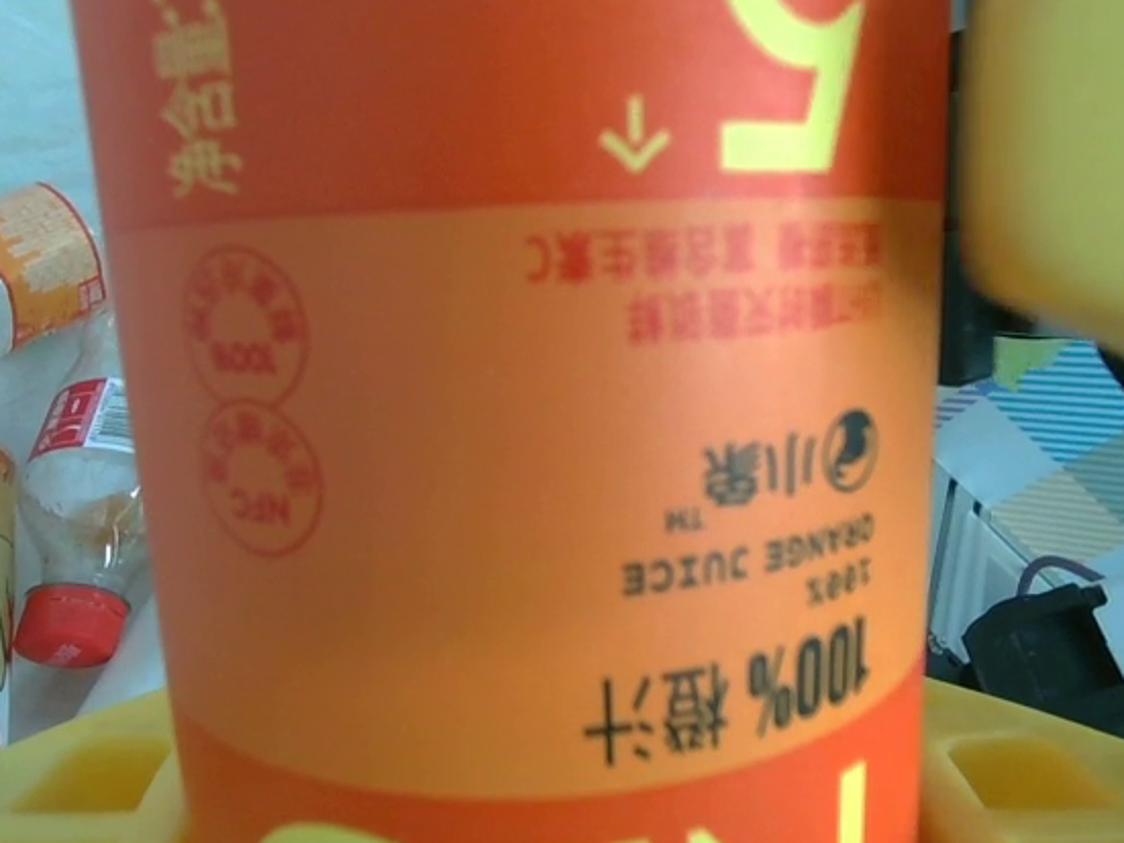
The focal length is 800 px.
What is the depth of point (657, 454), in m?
0.046
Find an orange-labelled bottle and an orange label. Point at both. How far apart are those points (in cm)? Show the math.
Orange-labelled bottle: at (523, 221), depth ≈ 4.3 cm
Orange label: at (29, 233), depth ≈ 31.0 cm
Gap across the image ≈ 21.1 cm
Depth gap = 31.0 - 4.3 = 26.7 cm
Total distance = √(gap across the image² + depth gap²) = √(21.1² + 26.7²) = 34.0 cm
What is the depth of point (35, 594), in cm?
25.5
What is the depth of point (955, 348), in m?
0.119
